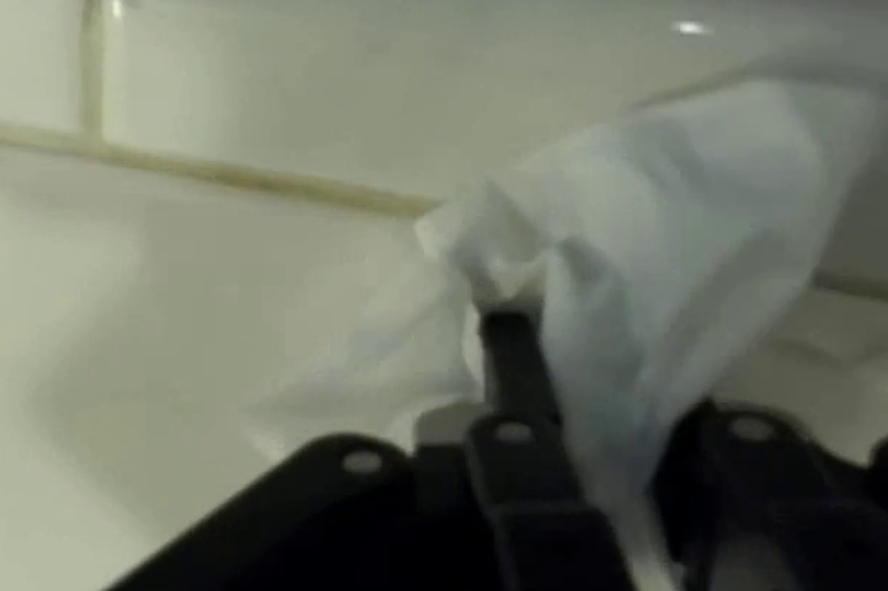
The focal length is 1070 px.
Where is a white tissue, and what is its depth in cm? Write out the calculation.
Pixel: (646, 234)
Endpoints: (475, 188), (709, 387)
Size in pixels = √((709 - 475)² + (387 - 188)²) = 307 px
Real size ≈ 4.5 cm
Depth = focal length × real size / size in pixels = 1070 × 4.5 / 307 = 15.7 cm
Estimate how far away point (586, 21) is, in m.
0.156
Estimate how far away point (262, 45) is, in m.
0.162
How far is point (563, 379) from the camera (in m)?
0.152
